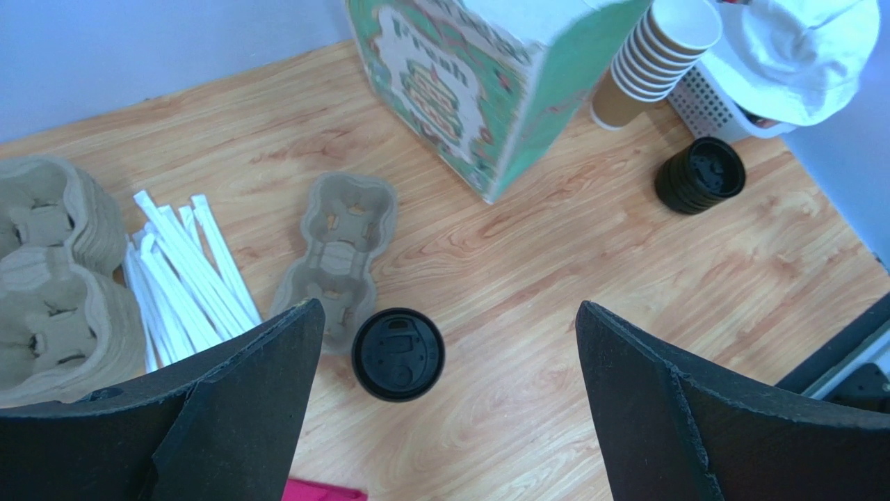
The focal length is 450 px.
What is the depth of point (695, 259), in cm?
63.6
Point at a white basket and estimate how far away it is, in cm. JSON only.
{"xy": [709, 112], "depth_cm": 64.0}
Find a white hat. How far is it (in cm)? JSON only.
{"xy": [786, 60], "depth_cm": 57.2}
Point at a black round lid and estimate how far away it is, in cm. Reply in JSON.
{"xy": [400, 345], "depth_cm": 42.5}
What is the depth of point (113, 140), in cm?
53.6
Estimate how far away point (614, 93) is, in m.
0.614
